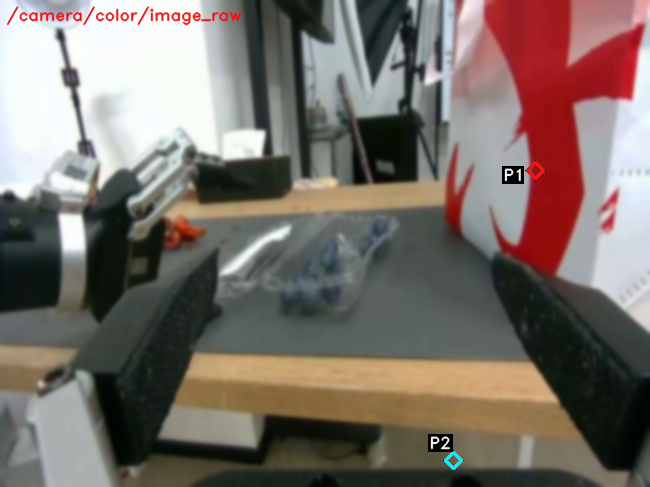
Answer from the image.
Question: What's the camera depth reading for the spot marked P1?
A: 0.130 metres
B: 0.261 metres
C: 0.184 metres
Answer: B: 0.261 metres

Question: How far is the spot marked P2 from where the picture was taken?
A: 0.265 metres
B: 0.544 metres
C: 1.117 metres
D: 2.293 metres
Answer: C: 1.117 metres

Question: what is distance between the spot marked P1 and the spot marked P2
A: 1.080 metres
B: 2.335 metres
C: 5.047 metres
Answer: A: 1.080 metres

